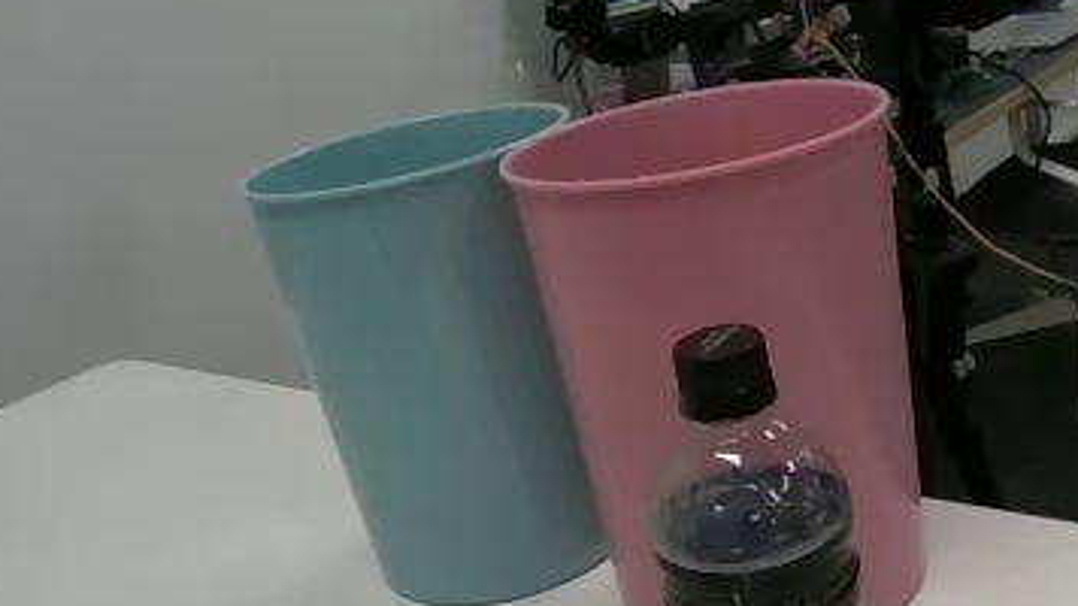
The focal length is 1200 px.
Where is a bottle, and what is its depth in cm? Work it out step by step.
Pixel: (752, 540)
Edge pixels: (668, 600), (857, 572)
Size in pixels = √((857 - 668)² + (600 - 572)²) = 191 px
Physical size ≈ 6.3 cm
Depth = focal length × physical size / size in pixels = 1200 × 6.3 / 191 = 39.6 cm
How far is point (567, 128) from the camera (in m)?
0.553
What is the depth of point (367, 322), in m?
0.542
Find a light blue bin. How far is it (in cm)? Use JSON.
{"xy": [410, 286], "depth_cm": 53.2}
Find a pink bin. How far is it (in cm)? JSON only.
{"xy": [788, 210], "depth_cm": 43.9}
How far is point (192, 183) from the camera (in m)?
1.729
